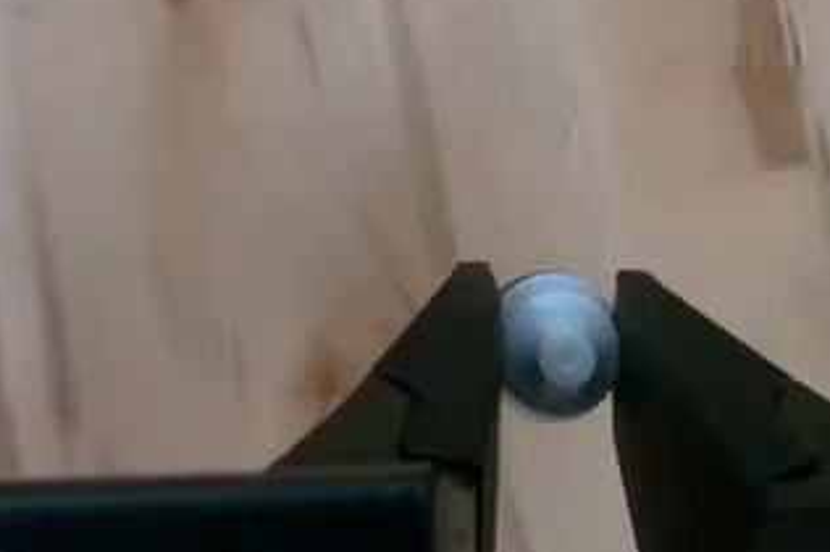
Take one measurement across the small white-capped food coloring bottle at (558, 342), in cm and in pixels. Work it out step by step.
True span ≈ 1.6 cm
Edge pixels: (558, 274), (558, 419)
Span in the image = 419 − 274 = 145 px
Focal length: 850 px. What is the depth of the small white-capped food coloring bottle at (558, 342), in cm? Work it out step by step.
Distance = focal length × true span / span in the image = 850 × 1.6 / 145 = 9.4 cm
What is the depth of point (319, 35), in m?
0.18
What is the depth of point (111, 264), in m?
0.17
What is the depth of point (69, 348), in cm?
17.2
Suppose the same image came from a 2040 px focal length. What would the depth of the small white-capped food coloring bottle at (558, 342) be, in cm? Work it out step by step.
Distance = focal length × true span / span in the image = 2040 × 1.6 / 145 = 22.5 cm
